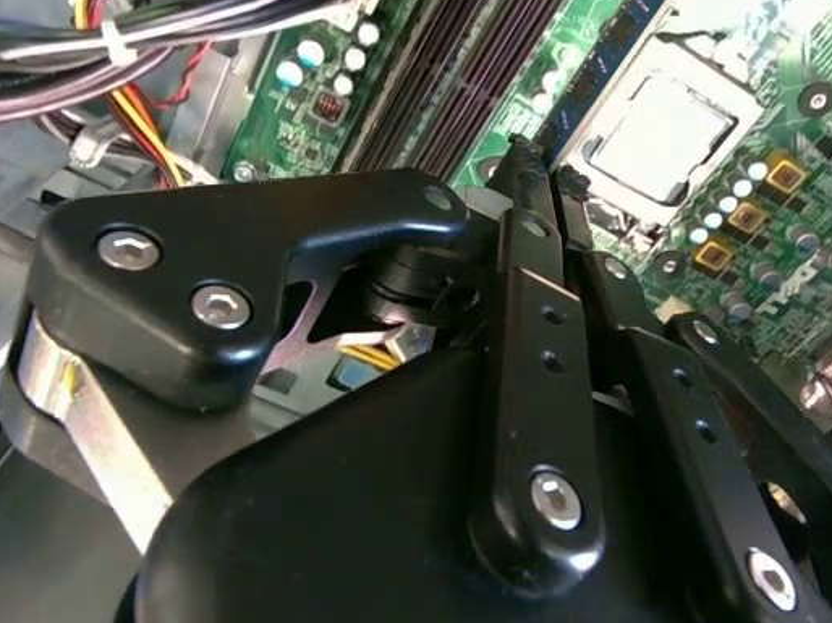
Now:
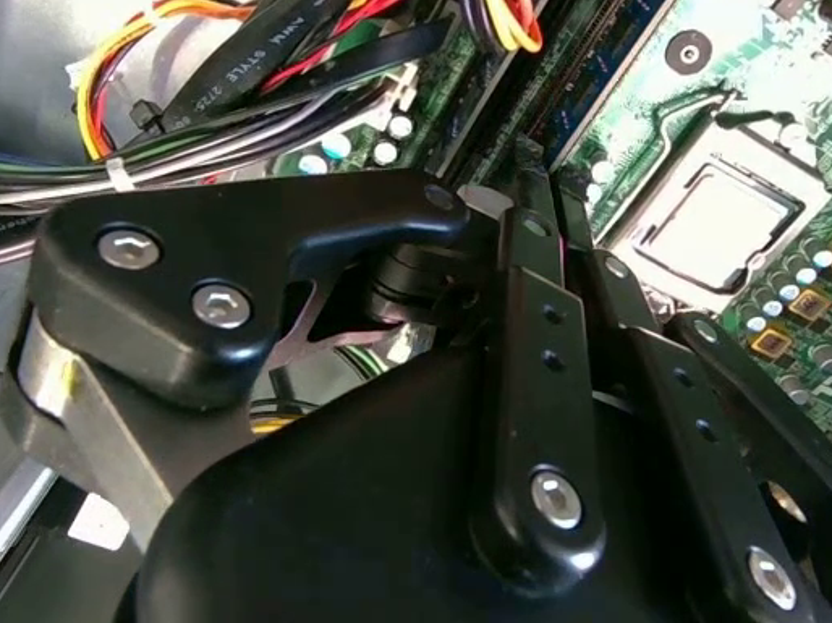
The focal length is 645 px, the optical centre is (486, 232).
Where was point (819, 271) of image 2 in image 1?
[756, 185]
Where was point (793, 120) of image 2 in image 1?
[726, 37]
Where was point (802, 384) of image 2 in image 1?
[745, 301]
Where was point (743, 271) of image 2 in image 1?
[685, 184]
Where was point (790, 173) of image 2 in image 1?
[725, 89]
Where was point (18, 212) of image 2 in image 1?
[22, 69]
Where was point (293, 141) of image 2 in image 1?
[268, 19]
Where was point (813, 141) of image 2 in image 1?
[745, 59]
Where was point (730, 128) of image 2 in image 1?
[669, 43]
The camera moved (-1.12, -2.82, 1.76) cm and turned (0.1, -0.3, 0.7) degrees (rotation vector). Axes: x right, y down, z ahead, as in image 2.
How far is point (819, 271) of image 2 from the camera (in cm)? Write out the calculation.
Same point in image 1: (756, 185)
Lens distortion: small
With the camera's turn undone = (756, 185) rotated by (-0.1, 0.3, -0.7) degrees = (759, 183)
Parallax in y = 183 - 271 = -88 px
Pixels from centre = 183 - 232 = -49 px
Depth = (focal length * move down - pixels from centre * move ahead) / parallax = (645 * (-2.82) - (-49) * 1.76) / (-88) = (-1818.9 - (-86.24)) / (-88) = -1732.66 / (-88) = 19.7 cm
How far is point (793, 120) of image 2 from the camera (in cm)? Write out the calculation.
Same point in image 1: (726, 37)
Lens distortion: small
With the camera's turn undone = (726, 37) rotated by (-0.1, 0.3, -0.7) degrees = (727, 35)
Parallax in y = 35 - 120 = -85 px
Pixels from centre = 35 - 232 = -197 px
Depth = (focal length * move down - pixels from centre * move ahead) / parallax = (645 * (-2.82) - (-197) * 1.76) / (-85) = (-1818.9 - (-346.72)) / (-85) = -1472.18 / (-85) = 17.3 cm
